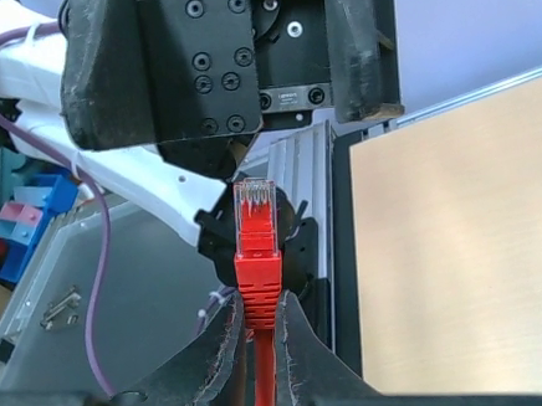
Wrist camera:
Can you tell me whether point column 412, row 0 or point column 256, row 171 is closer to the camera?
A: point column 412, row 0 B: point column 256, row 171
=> A
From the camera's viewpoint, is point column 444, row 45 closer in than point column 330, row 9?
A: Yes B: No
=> B
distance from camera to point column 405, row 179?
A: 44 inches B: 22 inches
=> B
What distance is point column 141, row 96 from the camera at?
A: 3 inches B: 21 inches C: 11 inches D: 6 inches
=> D
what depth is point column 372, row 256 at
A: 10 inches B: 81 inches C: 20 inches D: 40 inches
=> C
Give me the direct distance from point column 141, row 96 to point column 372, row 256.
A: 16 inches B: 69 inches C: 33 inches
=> A
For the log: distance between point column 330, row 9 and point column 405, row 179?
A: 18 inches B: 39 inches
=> A
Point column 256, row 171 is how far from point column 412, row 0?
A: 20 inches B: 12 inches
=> B
